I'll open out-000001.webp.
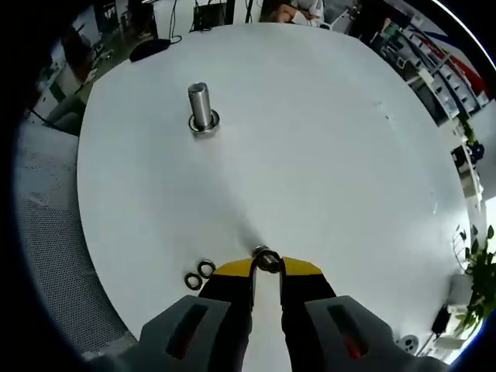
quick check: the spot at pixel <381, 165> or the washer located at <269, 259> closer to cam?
the washer located at <269, 259>

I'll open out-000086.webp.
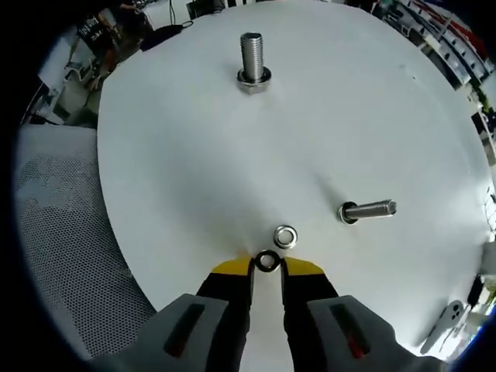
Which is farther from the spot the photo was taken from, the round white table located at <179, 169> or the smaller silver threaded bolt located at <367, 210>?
the round white table

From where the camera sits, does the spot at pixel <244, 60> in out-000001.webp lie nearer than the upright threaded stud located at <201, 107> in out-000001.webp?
no

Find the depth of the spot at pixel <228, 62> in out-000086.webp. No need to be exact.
~0.16 m

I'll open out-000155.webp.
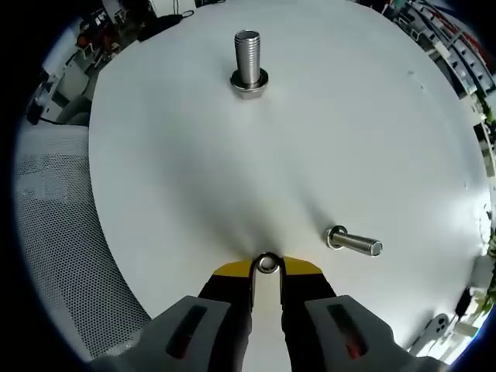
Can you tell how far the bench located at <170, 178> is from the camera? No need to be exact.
~0.13 m

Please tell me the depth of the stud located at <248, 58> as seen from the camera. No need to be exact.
~0.09 m

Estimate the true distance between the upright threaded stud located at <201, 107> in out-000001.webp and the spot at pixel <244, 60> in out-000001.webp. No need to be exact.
~0.18 m

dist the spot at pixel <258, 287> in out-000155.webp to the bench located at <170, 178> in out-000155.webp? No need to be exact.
~0.12 m

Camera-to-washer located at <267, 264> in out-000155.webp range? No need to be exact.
~0.12 m

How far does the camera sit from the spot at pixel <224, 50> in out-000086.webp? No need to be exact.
~0.17 m

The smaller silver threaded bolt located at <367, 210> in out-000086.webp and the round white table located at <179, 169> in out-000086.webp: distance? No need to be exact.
~0.15 m

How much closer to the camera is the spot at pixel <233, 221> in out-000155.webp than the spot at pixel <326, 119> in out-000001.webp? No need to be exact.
0.09 m

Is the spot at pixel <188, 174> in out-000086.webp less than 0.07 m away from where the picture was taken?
no

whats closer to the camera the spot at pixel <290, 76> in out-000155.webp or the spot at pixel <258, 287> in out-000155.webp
the spot at pixel <258, 287> in out-000155.webp

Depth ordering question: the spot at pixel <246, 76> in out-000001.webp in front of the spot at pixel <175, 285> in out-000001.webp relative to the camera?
no

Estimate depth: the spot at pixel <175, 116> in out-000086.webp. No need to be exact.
~0.15 m

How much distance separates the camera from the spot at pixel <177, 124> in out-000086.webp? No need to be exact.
~0.15 m

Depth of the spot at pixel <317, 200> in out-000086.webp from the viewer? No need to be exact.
~0.13 m

